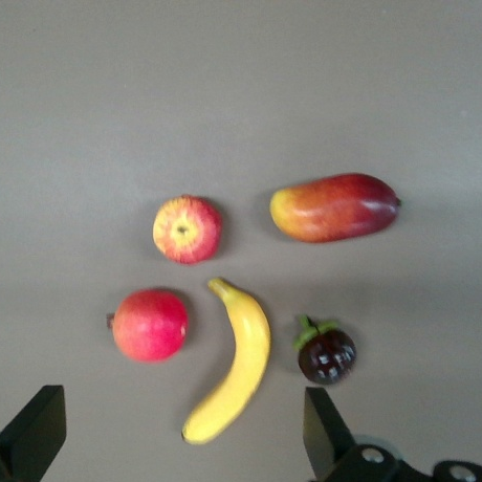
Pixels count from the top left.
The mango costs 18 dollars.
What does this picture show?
Several pieces of fruit, or models of them, including a banana and a mango, lie spread out on a plain grey surface in front of a black gripper.

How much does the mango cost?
18 dollars

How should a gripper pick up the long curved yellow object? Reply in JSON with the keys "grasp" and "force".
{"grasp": "close the fingers across the middle, on either side of the curve", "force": "gentle"}

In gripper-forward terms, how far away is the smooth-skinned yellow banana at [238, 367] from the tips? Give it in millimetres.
I'd say 266mm.

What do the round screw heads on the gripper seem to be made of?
They seem to be made of metal.

